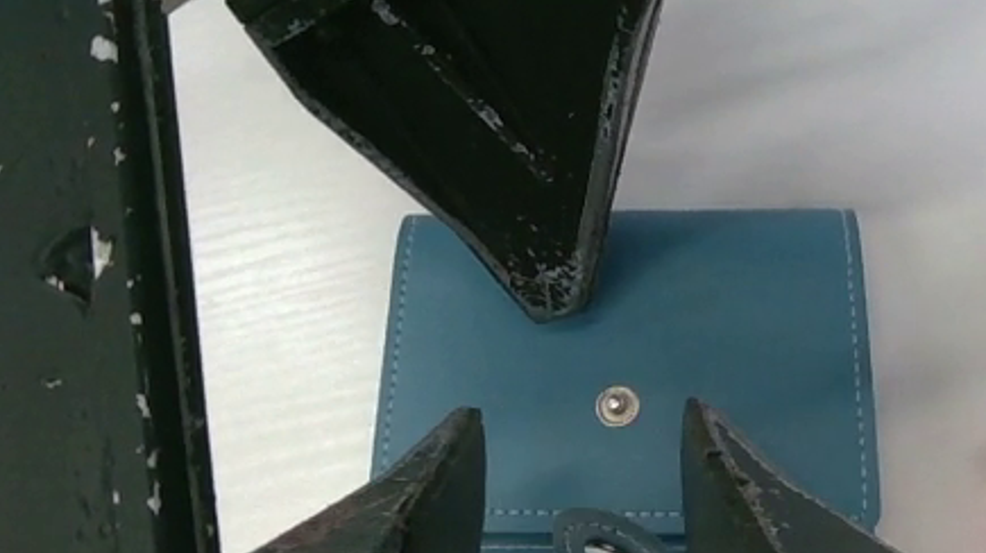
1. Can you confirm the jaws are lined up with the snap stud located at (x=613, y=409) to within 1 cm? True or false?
false
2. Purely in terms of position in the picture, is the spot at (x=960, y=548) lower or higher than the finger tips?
lower
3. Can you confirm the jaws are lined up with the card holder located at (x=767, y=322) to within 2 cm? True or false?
false
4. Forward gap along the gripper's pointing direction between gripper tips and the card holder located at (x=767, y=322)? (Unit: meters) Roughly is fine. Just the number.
0.04
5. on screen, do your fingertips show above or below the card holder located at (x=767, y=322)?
below
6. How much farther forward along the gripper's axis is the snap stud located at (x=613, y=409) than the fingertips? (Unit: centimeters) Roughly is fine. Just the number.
2
